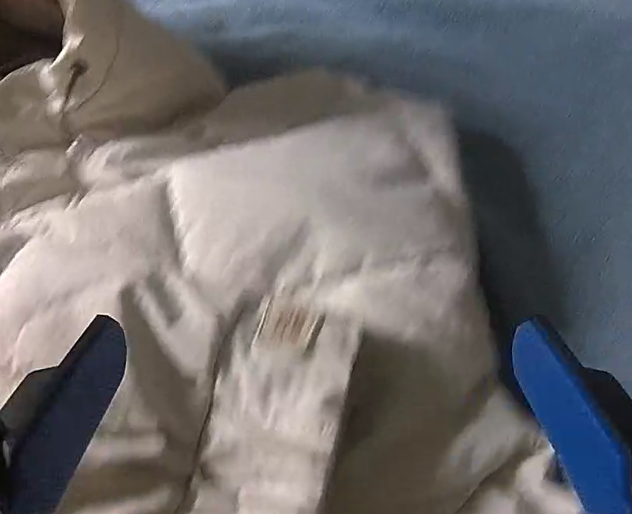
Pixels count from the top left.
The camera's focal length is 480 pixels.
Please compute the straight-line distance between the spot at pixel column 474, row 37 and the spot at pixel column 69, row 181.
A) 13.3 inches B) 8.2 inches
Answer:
A)
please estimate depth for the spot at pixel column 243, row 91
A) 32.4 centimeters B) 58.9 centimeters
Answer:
A)
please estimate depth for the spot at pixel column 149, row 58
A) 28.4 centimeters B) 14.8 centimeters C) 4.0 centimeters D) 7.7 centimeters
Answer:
A)
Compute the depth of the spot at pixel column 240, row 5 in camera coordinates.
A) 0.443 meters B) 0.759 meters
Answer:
A)
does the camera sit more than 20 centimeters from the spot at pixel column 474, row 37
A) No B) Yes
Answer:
B)
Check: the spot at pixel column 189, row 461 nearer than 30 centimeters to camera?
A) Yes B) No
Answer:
A)
